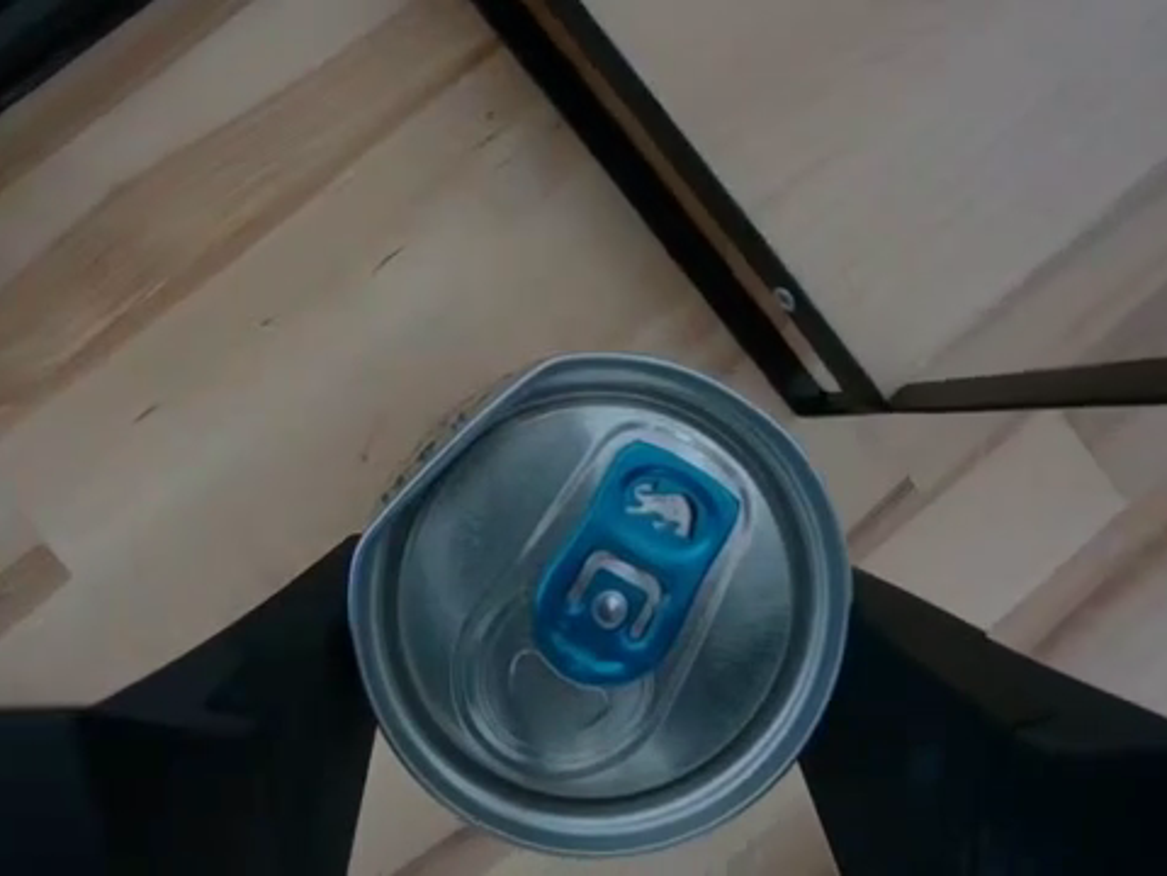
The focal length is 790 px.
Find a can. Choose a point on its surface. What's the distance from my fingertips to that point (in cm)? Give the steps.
Where the fingertips would meet: at (596, 583), depth ≈ 11.0 cm
Can: at (601, 582), depth ≈ 7.9 cm
Ahead = object depth − fingertip depth = 7.9 − 11.0 = -3.1 cm
Right of the fingertips ≈ -0.2 cm
Down from the fingertips ≈ -0.5 cm
Total distance = √(ahead² + right² + down²) = √((-3.1)² + (-0.2)² + (-0.5)²) = 3.1 cm
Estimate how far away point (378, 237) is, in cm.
21.6
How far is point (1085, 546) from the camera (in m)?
0.241
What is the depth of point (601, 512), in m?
0.079
